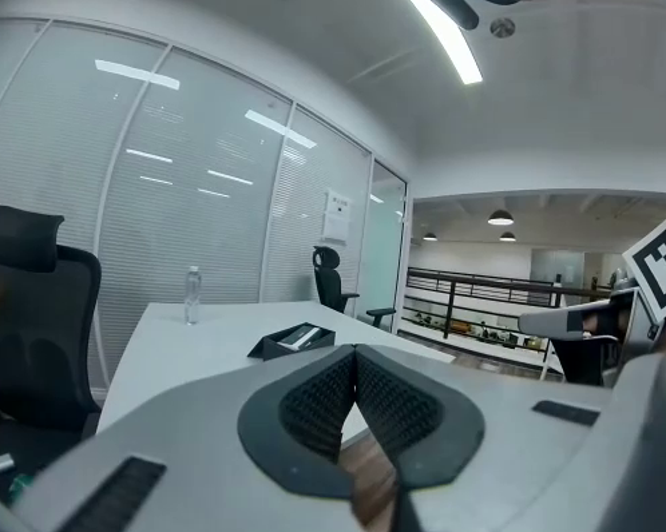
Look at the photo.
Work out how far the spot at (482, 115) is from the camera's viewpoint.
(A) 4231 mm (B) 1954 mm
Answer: (B) 1954 mm
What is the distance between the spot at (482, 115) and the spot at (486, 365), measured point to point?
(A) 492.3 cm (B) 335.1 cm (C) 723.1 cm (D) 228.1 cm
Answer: (B) 335.1 cm
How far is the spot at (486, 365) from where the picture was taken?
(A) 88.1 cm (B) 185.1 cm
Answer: (B) 185.1 cm
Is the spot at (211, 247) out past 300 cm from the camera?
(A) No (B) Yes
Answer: (A) No
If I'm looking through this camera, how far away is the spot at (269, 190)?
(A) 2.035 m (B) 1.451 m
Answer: (B) 1.451 m
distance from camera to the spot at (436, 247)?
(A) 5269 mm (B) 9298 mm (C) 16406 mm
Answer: (A) 5269 mm
